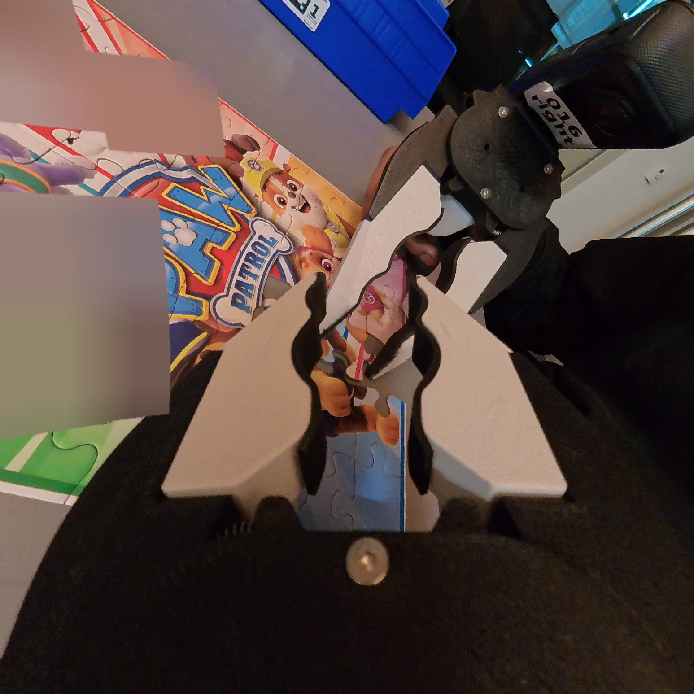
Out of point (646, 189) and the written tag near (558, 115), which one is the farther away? Point (646, 189) is further.
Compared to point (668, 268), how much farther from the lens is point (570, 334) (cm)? 6.1 cm farther.
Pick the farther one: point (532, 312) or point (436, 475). Point (532, 312) is more distant.
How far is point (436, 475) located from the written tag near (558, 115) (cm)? My estimate is 17.9 cm.
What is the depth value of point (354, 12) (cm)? Looks like 31.4 cm.
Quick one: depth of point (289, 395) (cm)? I'd estimate 8.4 cm.
